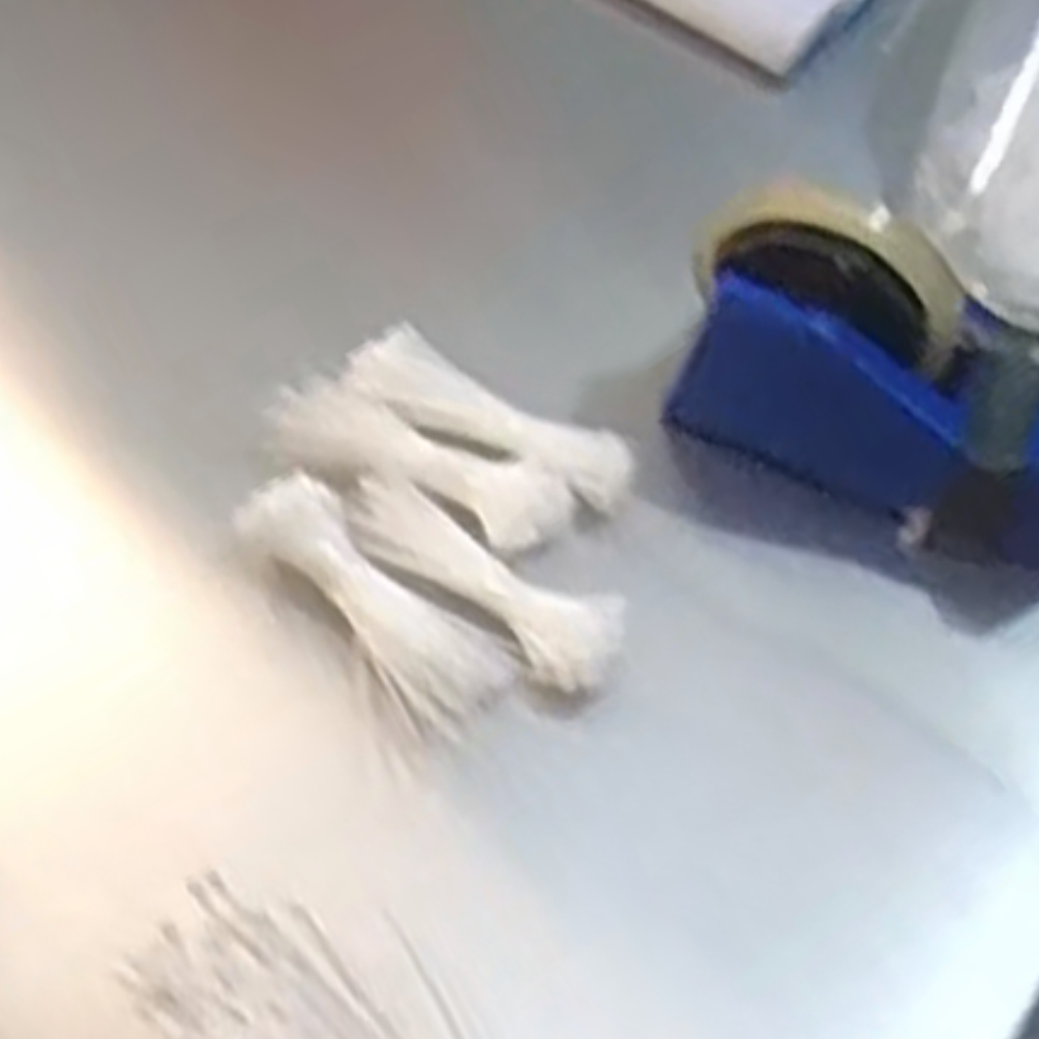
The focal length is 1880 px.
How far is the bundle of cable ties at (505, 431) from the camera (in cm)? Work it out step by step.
Edge pixels: (357, 348), (629, 492)
Real size ≈ 10.9 cm
Size in pixels = sqrt((629 - 357)^2 + (492 - 348)^2) = 308 px
Distance from the camera = focal length * real size / size in pixels = 1880 * 10.9 / 308 = 66.5 cm
